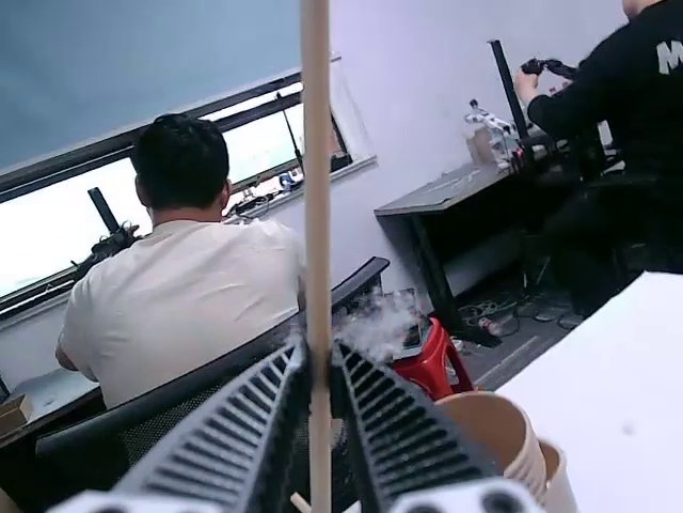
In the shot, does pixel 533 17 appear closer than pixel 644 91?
No

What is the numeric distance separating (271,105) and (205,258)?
1723 mm

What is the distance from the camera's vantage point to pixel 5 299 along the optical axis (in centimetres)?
189.2

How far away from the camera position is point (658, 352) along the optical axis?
53.5 cm

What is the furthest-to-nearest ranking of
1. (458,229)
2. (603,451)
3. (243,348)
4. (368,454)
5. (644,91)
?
(458,229), (644,91), (243,348), (603,451), (368,454)

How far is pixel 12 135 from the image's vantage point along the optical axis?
1.90 metres

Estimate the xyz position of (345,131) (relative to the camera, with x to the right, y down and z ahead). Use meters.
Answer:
(0.014, -0.622, 2.384)

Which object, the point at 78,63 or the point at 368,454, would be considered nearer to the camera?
the point at 368,454

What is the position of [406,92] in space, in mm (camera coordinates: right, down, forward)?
(327, -849, 2482)

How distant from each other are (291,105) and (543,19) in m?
1.59

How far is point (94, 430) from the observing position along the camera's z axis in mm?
516

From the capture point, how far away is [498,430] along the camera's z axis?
279 mm

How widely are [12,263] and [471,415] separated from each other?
7.008 feet

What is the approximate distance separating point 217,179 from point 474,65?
7.160 feet

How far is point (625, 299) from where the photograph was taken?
2.159ft

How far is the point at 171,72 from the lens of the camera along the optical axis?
210.1cm

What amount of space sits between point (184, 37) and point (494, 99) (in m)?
1.63

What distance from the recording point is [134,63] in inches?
80.68

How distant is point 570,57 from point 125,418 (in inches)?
122.60

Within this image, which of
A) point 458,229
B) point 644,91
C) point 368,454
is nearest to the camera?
point 368,454

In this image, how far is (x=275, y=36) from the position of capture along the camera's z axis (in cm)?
226.4

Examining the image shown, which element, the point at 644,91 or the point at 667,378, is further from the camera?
the point at 644,91

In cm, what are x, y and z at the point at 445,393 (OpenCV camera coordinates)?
(30.5, 40.1, 142.8)
